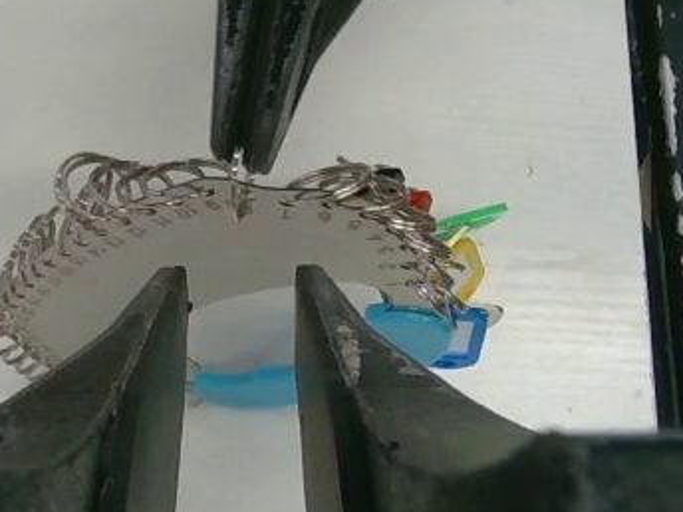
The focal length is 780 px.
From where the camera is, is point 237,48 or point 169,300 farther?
point 237,48

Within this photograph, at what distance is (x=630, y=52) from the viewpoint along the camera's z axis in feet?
1.17

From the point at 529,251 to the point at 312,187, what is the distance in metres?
0.17

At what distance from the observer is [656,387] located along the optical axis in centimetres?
31.2

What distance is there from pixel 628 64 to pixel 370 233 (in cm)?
21.8

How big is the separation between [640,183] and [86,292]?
23.4 centimetres

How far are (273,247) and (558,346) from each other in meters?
0.17

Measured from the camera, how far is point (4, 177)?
332mm

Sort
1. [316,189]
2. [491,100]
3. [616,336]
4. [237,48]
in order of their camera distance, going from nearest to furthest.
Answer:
1. [237,48]
2. [316,189]
3. [616,336]
4. [491,100]

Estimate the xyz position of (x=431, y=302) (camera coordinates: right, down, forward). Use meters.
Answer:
(0.023, 0.012, 0.211)

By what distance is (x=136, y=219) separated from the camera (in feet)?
0.61

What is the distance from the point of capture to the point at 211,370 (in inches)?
12.13

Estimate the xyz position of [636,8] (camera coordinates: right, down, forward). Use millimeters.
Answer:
(135, -114, 364)

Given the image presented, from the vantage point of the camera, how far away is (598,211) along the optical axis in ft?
1.09

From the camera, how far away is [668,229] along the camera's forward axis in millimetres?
329

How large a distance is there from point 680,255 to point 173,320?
0.854ft

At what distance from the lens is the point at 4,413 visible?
8.0 centimetres

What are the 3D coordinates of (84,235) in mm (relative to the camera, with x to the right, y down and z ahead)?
(-66, -5, 194)

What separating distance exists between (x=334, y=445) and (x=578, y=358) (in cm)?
24.7

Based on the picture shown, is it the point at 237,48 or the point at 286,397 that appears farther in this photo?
the point at 286,397

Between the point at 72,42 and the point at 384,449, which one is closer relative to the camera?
the point at 384,449

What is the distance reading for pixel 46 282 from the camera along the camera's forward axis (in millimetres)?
212

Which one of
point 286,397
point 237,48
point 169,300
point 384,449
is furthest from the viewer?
point 286,397
